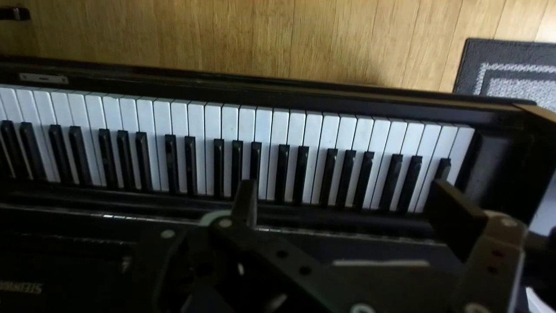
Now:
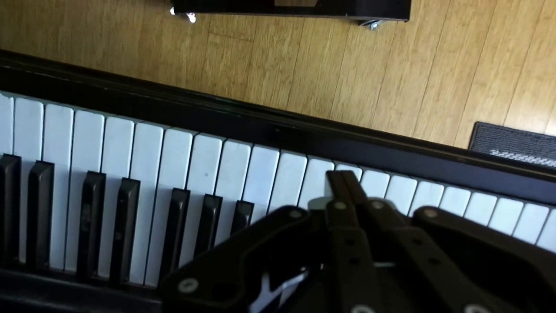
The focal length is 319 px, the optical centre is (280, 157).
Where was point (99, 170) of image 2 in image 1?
[171, 133]
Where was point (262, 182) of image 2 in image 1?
[264, 130]
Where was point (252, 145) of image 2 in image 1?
[255, 108]
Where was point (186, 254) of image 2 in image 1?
[227, 175]
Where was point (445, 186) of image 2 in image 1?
[375, 119]
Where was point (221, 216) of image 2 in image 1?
[244, 152]
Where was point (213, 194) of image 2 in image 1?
[237, 139]
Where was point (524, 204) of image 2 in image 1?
[425, 125]
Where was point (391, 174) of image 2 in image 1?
[340, 116]
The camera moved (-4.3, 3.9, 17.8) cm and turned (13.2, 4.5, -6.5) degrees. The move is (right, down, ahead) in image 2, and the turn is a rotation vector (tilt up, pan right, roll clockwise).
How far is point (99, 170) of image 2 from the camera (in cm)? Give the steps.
Same point in image 1: (171, 133)
Lens distortion: small
Without the rotation = (171, 133) rotated by (-13.2, -4.5, 6.5) degrees = (141, 193)
Shift in x = 141 − 99 = 42 px
Pixels from centre = 141 − 280 = -139 px
Depth = (focal length × move right − pixels from centre × move ahead) / shift = (319 × (-4.3) − (-139) × 17.8) / 42 = (-1371.7 − (-2474.2)) / 42 = 1102.5 / 42 = 26.2 cm
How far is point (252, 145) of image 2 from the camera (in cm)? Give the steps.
Same point in image 1: (255, 108)
Lens distortion: small
Without the rotation = (255, 108) rotated by (-13.2, -4.5, 6.5) degrees = (231, 178)
Shift in y = 178 − 145 = 33 px
Pixels from centre = 178 − 157 = 21 px
Depth = (focal length × move down − pixels from centre × move ahead) / shift = (319 × 3.9 − 21 × 17.8) / 33 = (1244.1 − 373.8) / 33 = 870.3 / 33 = 26.4 cm
